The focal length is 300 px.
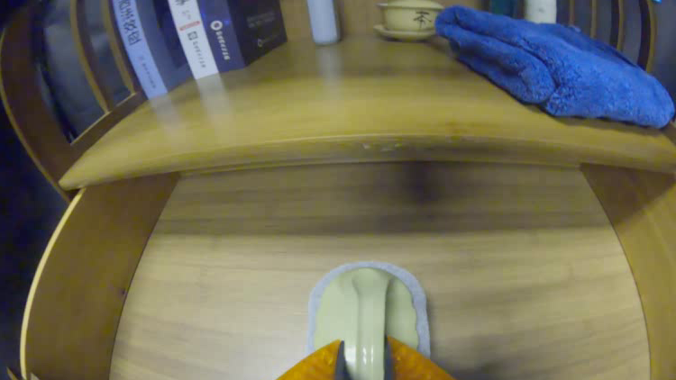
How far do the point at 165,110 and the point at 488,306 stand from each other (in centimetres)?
33.4

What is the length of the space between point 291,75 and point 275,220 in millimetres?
149

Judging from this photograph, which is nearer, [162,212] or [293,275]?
[293,275]

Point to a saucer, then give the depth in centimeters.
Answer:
(406, 34), 29.0 centimeters

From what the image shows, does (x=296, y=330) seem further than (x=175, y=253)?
No

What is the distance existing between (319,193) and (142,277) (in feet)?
0.665

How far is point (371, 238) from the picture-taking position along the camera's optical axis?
231 mm

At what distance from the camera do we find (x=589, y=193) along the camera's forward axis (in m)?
0.232

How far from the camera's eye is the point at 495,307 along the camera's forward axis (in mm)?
167

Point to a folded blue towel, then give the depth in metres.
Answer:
(557, 65), 0.119 metres

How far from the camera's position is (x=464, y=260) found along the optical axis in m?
0.201

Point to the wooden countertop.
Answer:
[340,113]

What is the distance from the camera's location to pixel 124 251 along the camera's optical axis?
228 millimetres

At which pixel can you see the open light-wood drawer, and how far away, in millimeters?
[214, 303], 204 millimeters

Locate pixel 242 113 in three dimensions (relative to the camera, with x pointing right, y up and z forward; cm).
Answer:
(-6.5, 6.2, 18.8)

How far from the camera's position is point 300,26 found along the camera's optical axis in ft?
1.277

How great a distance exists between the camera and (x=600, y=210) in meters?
0.213

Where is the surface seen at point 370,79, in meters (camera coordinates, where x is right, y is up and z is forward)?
(0.022, 0.095, 0.206)

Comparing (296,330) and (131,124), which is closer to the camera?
(296,330)

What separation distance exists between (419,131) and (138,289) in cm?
28.3

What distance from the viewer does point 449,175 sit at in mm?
276
